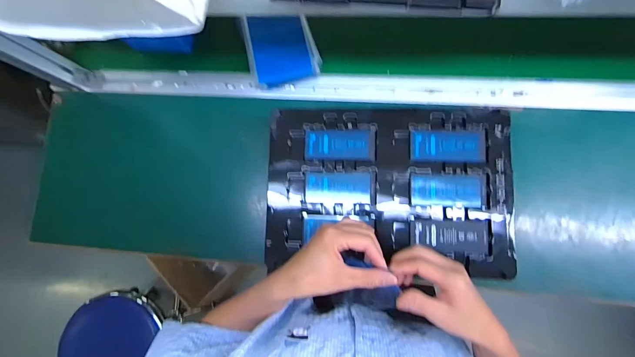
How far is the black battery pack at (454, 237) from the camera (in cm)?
42.3
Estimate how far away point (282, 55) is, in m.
0.528
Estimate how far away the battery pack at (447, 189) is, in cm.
43.2
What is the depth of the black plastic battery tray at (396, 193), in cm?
44.0
